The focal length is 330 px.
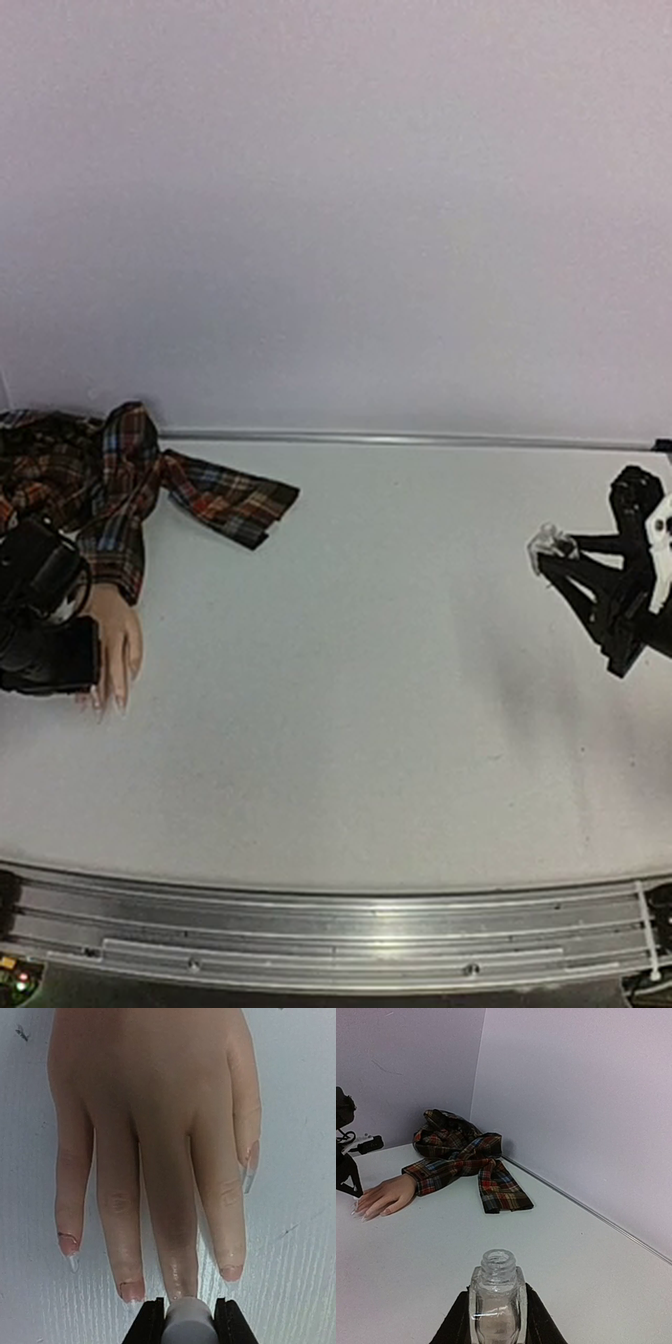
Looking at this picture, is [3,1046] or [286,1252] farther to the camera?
[286,1252]

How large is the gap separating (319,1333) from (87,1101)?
17.7 centimetres

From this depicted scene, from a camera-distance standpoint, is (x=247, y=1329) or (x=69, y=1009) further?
(x=69, y=1009)

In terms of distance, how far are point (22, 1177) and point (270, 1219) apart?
0.121 meters

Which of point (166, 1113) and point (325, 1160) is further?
point (325, 1160)

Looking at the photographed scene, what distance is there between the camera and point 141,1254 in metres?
0.126

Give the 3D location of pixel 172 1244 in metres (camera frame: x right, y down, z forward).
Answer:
(0.002, 0.026, 0.120)

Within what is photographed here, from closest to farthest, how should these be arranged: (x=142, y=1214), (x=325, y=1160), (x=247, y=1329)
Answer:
1. (x=247, y=1329)
2. (x=142, y=1214)
3. (x=325, y=1160)

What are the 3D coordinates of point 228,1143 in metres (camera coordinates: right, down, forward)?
(0.023, -0.012, 0.120)

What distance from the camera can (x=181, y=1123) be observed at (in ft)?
0.369

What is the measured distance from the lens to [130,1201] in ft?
0.385

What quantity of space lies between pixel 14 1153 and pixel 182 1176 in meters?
0.082

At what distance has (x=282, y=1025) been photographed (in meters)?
0.148

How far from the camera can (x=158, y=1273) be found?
151mm

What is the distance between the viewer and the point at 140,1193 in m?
0.122

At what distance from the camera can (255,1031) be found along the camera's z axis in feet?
0.482

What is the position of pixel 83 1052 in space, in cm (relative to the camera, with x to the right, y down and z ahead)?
(-3.0, -4.2, 10.4)

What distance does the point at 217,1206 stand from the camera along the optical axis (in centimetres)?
12.4

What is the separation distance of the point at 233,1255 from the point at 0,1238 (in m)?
0.110

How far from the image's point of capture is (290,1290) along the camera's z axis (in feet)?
0.524

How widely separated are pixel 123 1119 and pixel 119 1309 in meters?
0.096

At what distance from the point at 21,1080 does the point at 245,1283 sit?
14.8cm

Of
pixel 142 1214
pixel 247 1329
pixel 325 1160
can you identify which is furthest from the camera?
pixel 325 1160
